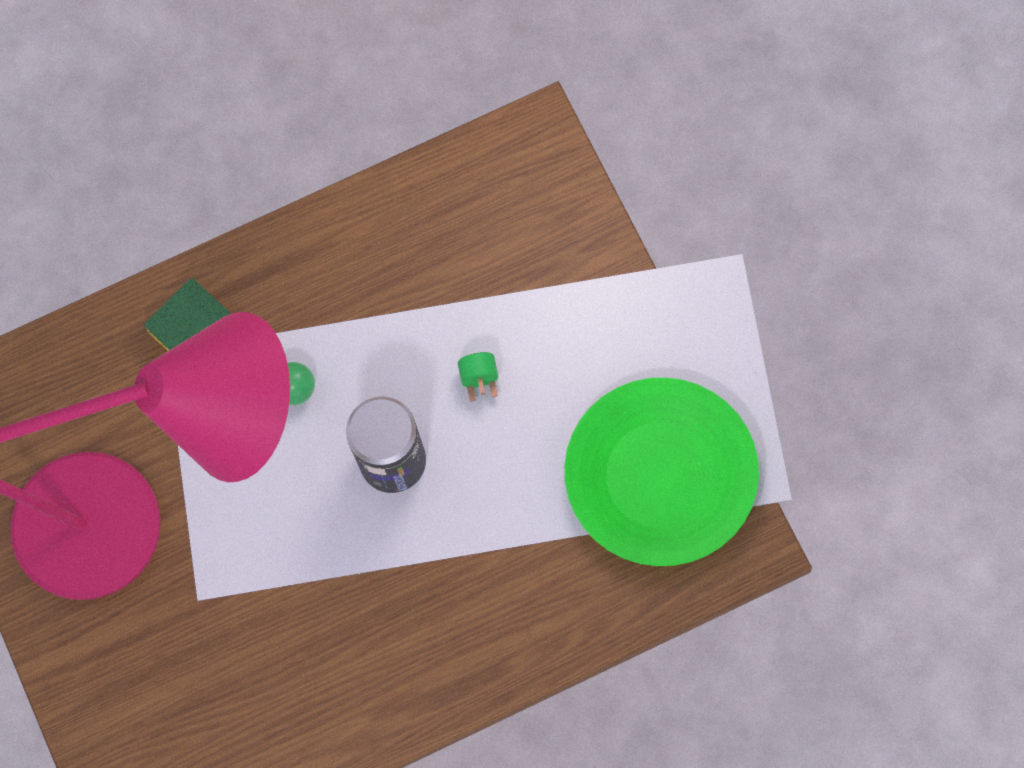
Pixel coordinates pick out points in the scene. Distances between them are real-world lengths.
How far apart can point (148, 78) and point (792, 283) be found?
891mm

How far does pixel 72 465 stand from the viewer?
7.652 feet

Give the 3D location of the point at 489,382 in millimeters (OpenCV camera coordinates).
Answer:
(-22, -1, 2339)

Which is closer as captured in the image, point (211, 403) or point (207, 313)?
point (211, 403)

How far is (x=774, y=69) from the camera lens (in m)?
3.106

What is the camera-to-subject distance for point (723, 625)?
2.906 meters

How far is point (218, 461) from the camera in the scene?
77.74 inches

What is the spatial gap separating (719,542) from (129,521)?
1.879 feet

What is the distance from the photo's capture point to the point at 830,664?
9.472 ft

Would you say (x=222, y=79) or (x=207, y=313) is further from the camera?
(x=222, y=79)

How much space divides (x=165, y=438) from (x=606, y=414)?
438 millimetres

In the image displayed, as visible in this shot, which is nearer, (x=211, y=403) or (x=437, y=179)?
(x=211, y=403)

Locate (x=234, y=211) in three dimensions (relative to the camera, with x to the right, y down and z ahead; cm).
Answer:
(-36.1, -22.4, 308.7)

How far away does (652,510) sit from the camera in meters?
2.305

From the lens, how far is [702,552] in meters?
2.274

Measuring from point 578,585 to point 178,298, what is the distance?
49.0 cm

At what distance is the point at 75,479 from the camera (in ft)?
7.638
